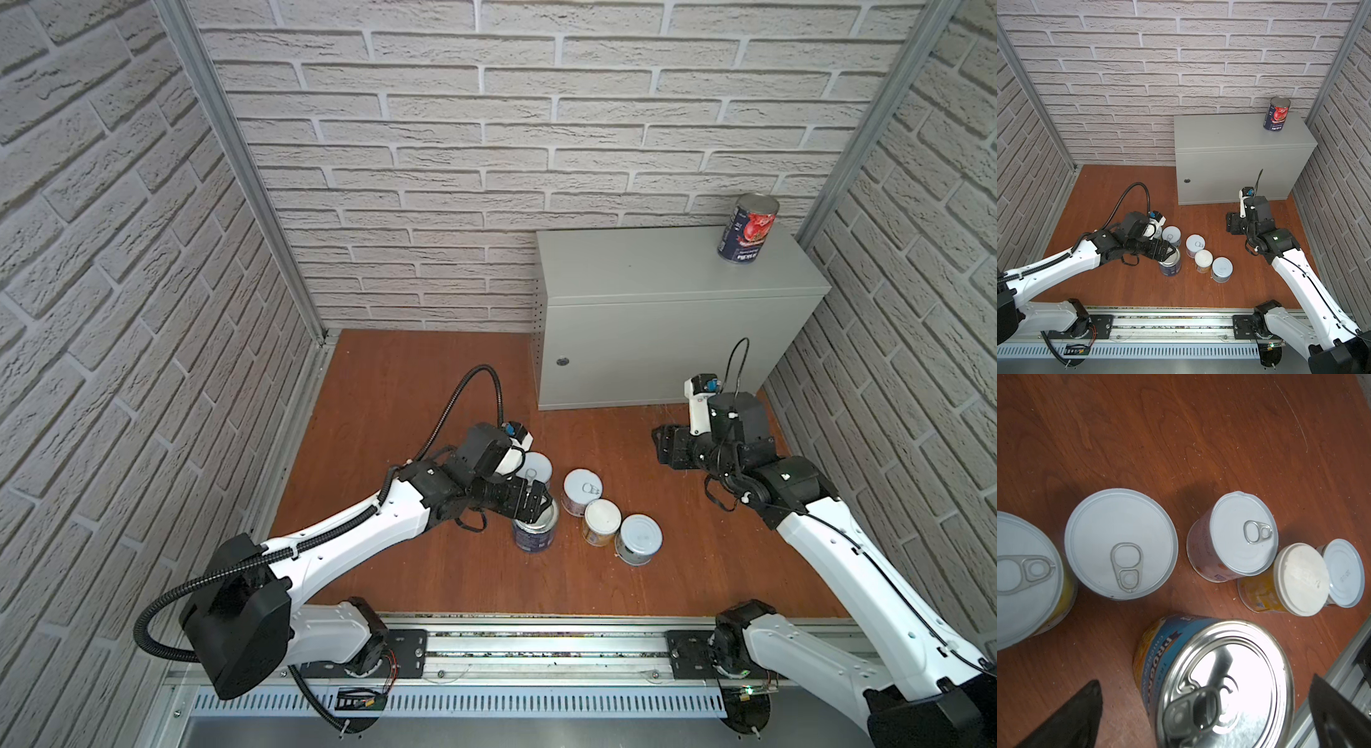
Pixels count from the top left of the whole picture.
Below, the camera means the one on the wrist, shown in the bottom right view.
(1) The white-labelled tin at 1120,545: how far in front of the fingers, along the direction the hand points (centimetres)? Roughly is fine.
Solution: 8
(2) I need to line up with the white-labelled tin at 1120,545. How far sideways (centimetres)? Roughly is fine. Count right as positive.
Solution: -6
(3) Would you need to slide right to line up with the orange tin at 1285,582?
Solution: Yes.
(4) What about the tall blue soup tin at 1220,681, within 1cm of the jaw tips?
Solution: No.
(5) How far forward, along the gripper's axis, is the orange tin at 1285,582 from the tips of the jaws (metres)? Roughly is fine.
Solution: 0.10
